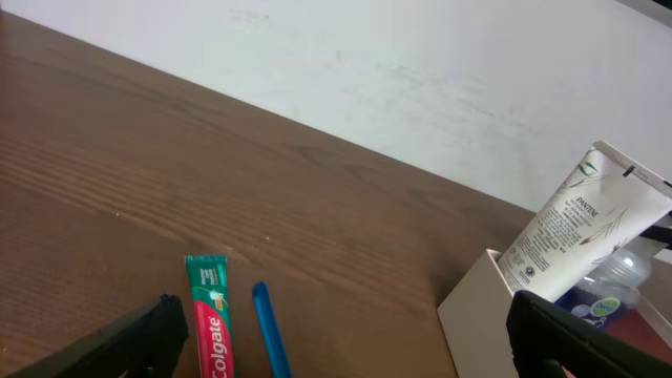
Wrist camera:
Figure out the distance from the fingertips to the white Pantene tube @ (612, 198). 247 mm
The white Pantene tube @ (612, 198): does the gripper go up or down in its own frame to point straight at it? down
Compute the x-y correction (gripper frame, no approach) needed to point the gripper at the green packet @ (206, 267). left: 110 mm, down: 110 mm
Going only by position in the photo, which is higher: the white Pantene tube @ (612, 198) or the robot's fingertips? the white Pantene tube @ (612, 198)
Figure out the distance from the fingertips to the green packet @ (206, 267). 220 mm
